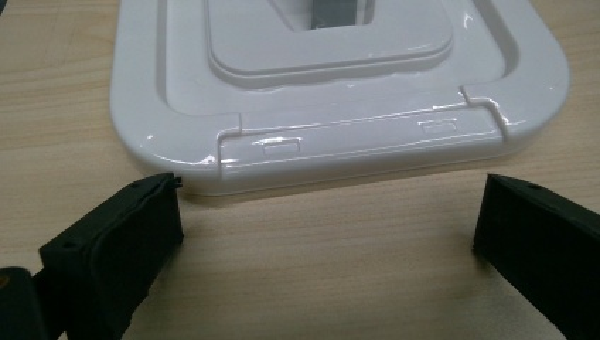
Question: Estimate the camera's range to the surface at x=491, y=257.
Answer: 8.6 cm

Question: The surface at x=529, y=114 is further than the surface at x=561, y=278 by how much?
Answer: 4.3 cm

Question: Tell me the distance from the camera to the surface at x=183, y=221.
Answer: 10.4 cm

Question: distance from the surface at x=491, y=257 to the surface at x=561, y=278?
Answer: 2.1 cm

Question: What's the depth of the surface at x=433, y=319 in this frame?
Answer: 9.0 cm

